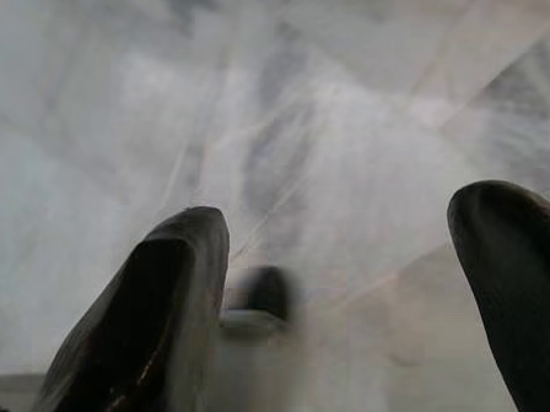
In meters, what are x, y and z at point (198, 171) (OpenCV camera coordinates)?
(-0.103, -0.047, 0.658)

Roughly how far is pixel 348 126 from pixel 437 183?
0.137 m

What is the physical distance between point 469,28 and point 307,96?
0.764 feet

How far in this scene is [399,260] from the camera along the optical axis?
0.643 metres

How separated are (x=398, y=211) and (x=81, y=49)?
485 mm

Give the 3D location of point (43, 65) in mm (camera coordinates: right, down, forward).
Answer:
(-325, -197, 677)

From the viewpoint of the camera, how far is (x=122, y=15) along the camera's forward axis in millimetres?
675

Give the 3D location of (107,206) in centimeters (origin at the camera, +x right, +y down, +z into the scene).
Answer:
(-22.8, 0.0, 66.7)

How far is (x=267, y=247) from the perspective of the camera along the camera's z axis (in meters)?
0.652

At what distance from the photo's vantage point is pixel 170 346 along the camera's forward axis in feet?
0.199

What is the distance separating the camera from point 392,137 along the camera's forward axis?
0.645 metres

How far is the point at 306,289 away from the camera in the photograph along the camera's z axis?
2.126ft

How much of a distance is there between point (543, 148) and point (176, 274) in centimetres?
68.6

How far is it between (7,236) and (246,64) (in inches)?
15.85

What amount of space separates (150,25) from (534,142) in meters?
0.537

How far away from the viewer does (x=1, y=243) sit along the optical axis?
2.215 feet

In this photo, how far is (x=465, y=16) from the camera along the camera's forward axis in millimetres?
648

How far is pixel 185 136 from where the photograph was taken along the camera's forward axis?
0.658m
